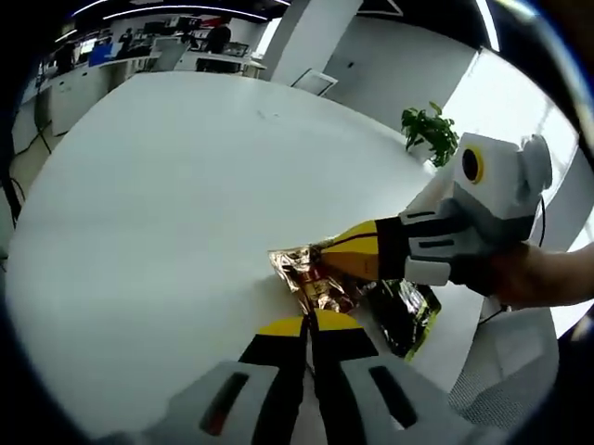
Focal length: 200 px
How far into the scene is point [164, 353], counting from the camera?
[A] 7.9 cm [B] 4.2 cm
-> [A] 7.9 cm
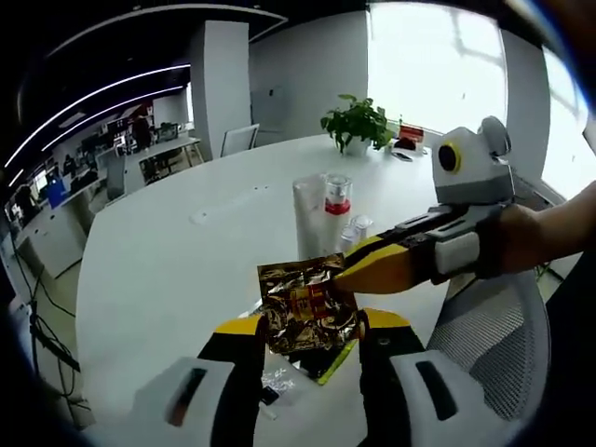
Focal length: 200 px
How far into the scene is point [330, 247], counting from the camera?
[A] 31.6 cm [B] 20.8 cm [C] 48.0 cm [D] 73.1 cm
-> [A] 31.6 cm
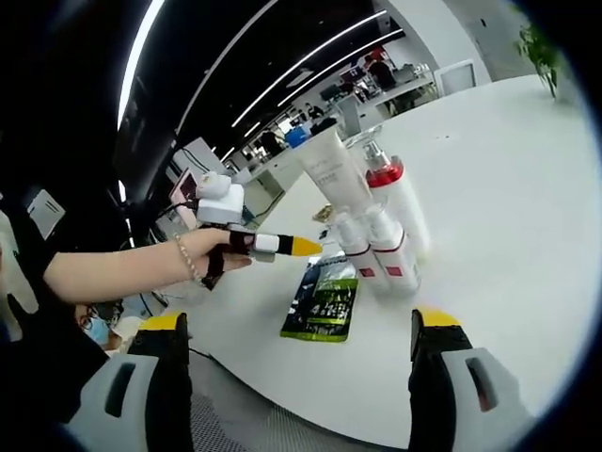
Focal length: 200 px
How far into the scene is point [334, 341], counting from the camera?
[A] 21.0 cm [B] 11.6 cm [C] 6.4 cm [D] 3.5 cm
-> [A] 21.0 cm
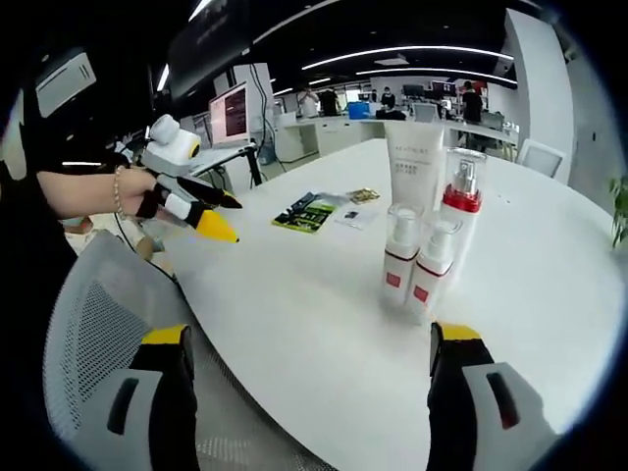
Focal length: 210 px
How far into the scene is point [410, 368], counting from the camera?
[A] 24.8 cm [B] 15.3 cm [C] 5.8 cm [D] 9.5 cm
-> [B] 15.3 cm
